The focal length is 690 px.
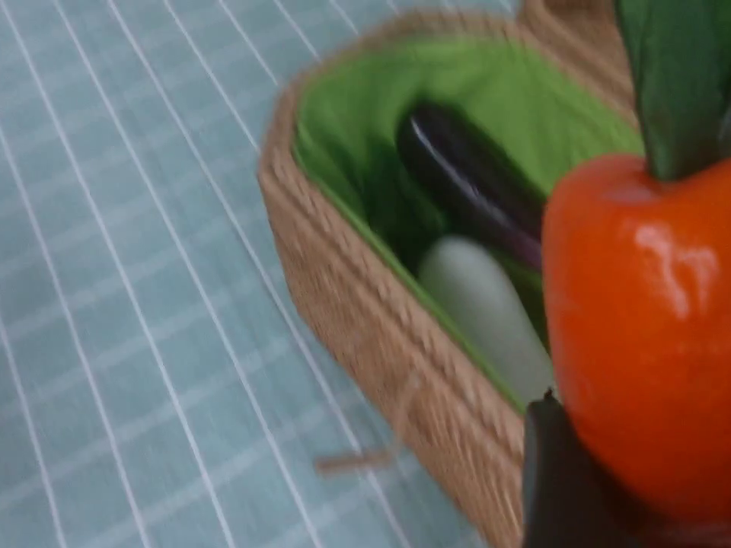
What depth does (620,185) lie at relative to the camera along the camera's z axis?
0.089m

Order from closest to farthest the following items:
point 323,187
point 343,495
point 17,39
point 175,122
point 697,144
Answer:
point 697,144
point 323,187
point 343,495
point 175,122
point 17,39

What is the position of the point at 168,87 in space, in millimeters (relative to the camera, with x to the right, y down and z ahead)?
(-149, -141, 535)

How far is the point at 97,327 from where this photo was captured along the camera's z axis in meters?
0.440

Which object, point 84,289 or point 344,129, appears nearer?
point 344,129

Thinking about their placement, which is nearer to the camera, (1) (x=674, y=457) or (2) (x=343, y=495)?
(1) (x=674, y=457)

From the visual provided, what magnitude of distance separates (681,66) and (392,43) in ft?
1.151

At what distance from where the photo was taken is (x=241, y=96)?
524 millimetres

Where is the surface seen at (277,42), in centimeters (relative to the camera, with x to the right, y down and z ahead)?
(-6.8, -18.1, 54.7)

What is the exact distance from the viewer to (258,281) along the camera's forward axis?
1.463ft

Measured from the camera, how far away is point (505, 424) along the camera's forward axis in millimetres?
272

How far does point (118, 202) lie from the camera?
1.596 ft

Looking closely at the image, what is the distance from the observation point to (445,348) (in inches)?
11.11

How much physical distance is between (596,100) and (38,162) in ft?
1.263

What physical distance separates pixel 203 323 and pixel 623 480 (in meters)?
0.368

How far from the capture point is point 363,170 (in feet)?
1.364

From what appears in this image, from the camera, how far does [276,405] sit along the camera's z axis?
1.324 feet

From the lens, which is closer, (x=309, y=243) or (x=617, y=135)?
(x=309, y=243)

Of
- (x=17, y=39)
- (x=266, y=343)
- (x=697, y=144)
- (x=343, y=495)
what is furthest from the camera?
(x=17, y=39)

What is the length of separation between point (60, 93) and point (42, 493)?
304 mm

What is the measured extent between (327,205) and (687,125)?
24.3 centimetres

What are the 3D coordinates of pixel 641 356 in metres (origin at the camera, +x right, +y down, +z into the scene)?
(0.034, 0.010, 0.085)

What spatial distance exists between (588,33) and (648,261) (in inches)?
14.83
